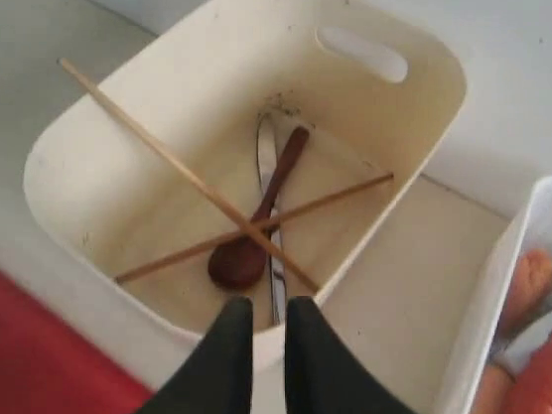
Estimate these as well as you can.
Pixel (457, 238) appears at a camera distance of 0.40 m.
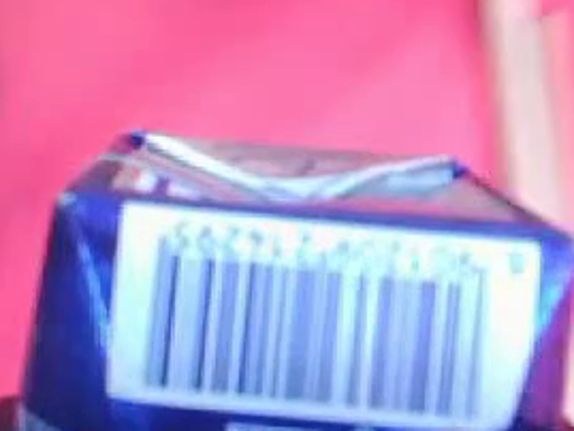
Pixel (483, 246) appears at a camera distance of 0.08 m.
